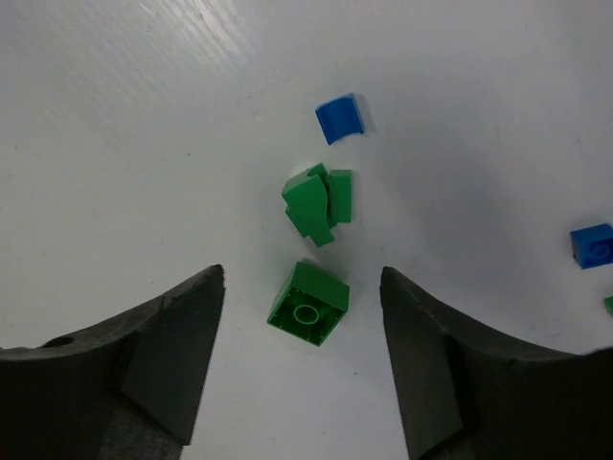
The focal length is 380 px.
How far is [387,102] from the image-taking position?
0.155 metres

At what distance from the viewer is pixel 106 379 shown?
0.222 feet

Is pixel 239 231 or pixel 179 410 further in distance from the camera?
pixel 239 231

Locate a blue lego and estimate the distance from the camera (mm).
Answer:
[342,117], 156 mm

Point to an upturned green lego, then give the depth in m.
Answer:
[308,305], 0.188 m

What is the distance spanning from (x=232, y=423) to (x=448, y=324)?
0.844 ft

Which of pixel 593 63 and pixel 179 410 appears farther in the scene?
pixel 593 63

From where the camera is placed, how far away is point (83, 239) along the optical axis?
0.702 ft

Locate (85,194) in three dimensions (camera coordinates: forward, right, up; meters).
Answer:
(0.198, -0.121, 0.018)

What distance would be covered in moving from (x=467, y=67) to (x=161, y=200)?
0.507ft

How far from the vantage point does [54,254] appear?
0.224 metres

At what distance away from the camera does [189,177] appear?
0.185 m

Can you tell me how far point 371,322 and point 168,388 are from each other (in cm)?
14.1

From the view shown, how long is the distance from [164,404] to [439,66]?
0.146 m

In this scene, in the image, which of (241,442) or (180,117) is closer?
(180,117)

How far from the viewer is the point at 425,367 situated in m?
0.087

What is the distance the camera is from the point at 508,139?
0.156 m

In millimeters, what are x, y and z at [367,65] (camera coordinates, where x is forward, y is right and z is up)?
(149, 21, 64)

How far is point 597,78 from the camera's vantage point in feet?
0.459
